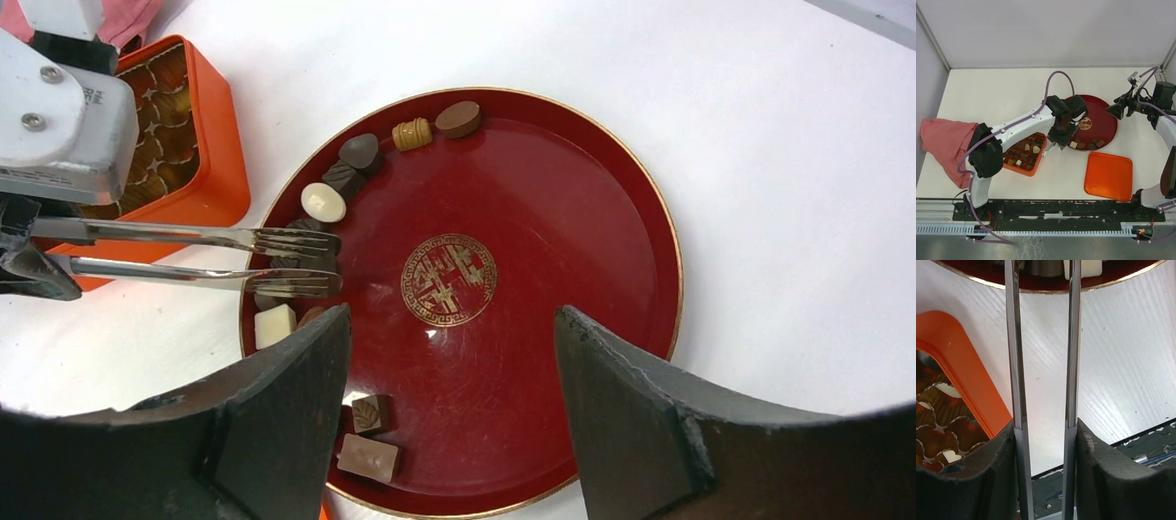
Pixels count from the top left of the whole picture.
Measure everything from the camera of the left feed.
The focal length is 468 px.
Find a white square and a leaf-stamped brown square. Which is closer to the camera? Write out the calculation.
White square: at (275, 325), depth ≈ 33.2 cm
Leaf-stamped brown square: at (370, 413), depth ≈ 29.5 cm
Depths: 29.5 < 33.2
Answer: leaf-stamped brown square
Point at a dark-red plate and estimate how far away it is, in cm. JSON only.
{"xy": [539, 215], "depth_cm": 33.5}
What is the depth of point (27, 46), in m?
0.153
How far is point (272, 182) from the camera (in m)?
0.409
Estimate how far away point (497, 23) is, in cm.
42.1
